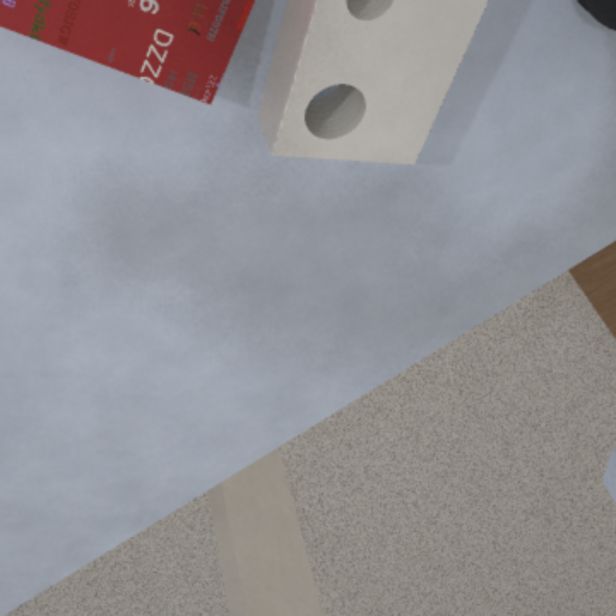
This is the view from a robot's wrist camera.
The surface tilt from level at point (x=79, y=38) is 15°.
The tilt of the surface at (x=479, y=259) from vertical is 90°.
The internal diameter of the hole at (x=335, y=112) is 1in.
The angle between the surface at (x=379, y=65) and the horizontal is 0°.
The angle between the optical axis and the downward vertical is 50°.
